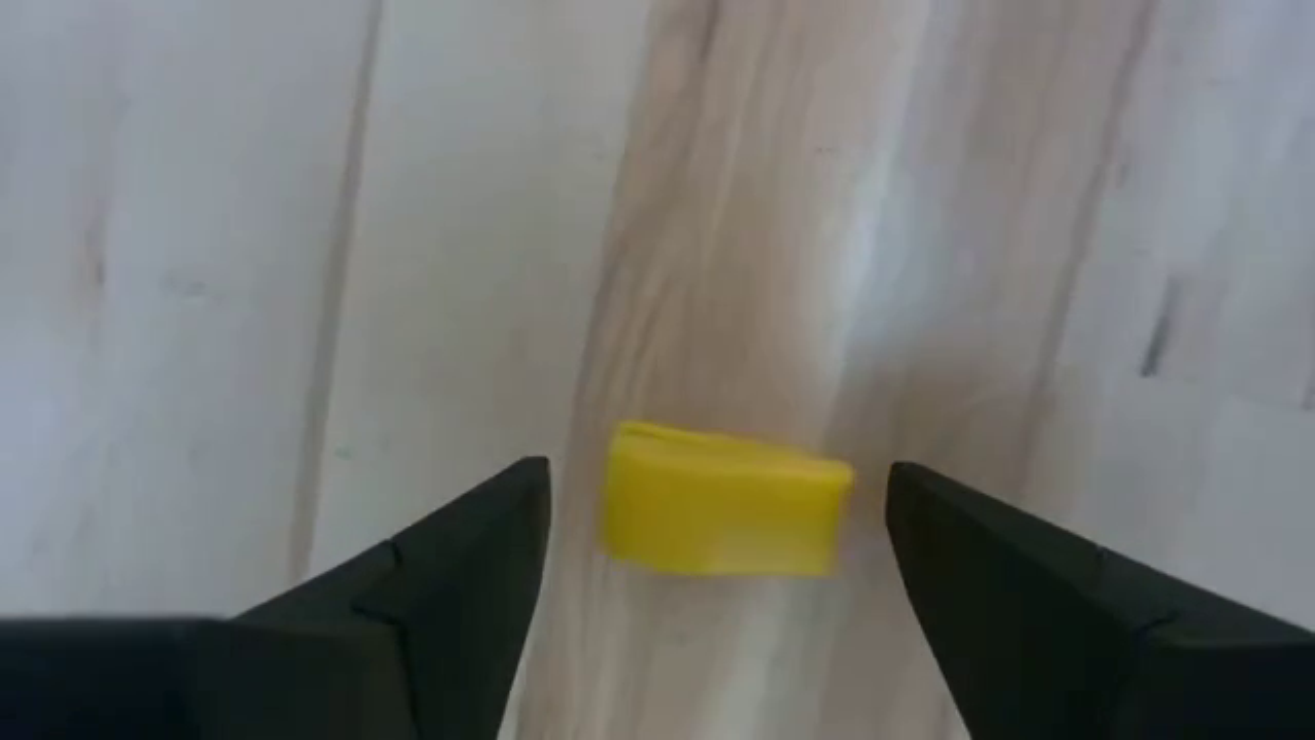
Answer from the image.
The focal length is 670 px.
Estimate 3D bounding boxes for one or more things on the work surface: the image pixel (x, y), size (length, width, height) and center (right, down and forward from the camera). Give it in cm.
1. yellow block: [677, 500], [3.6, 1.7, 2.2], [1.0, 2.0, 10.6] cm

